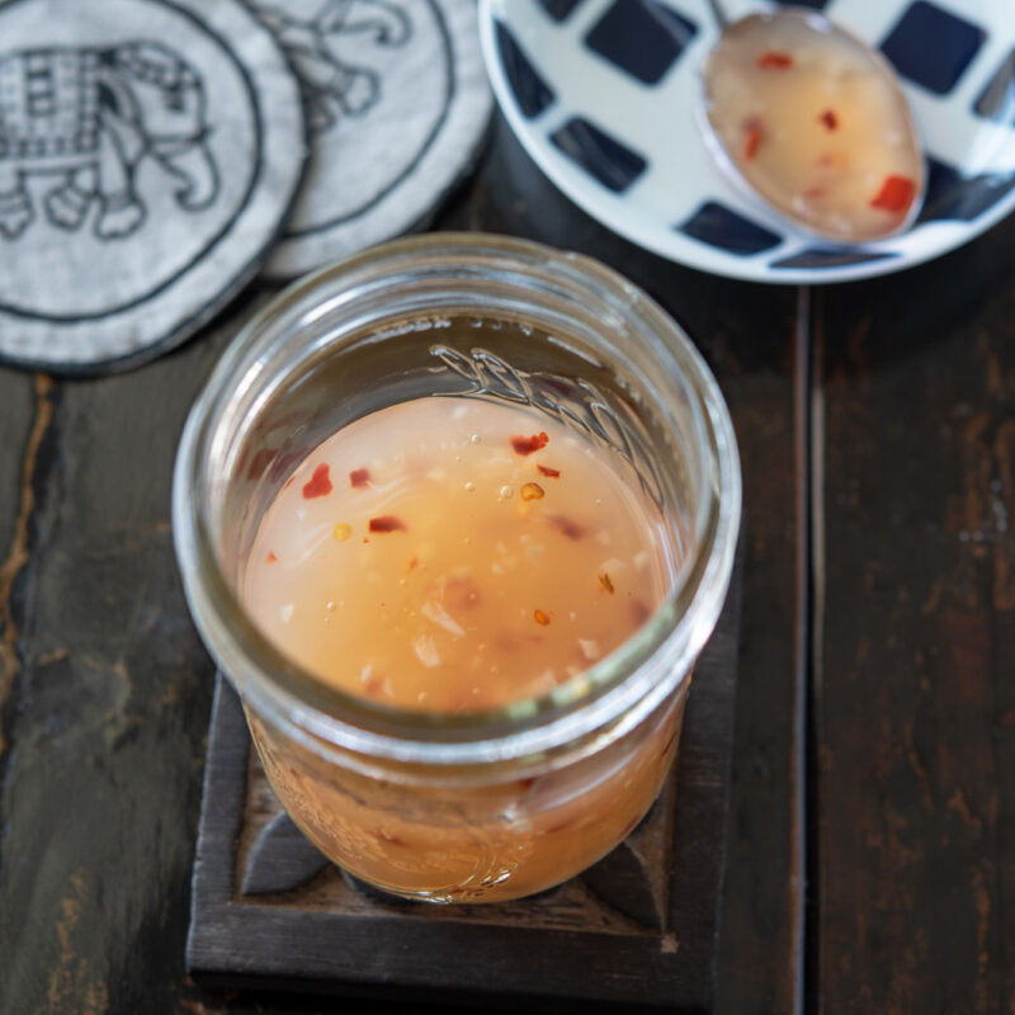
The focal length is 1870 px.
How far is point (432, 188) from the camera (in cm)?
41.0
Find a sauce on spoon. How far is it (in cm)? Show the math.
Location: (816, 126)
Endpoints: (730, 27), (905, 227)
Size in the image = √((905 − 730)² + (227 − 27)²) = 266 px
Real size ≈ 6.0 cm
Depth = focal length × real size ÷ size in the image = 1870 × 6.0 ÷ 266 = 42.2 cm
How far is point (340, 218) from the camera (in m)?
0.410
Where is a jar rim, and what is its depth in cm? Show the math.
Location: (527, 716)
Endpoints: (199, 628), (736, 457)
Size in the image = √((736 − 199)² + (628 − 457)²) = 564 px
Real size ≈ 8.0 cm
Depth = focal length × real size ÷ size in the image = 1870 × 8.0 ÷ 564 = 26.5 cm
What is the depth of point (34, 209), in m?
0.411
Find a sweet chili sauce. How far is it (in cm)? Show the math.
Location: (453, 557)
Endpoints: (248, 569), (659, 542)
Size in the image = √((659 − 248)² + (569 − 542)²) = 412 px
Real size ≈ 6.7 cm
Depth = focal length × real size ÷ size in the image = 1870 × 6.7 ÷ 412 = 30.4 cm
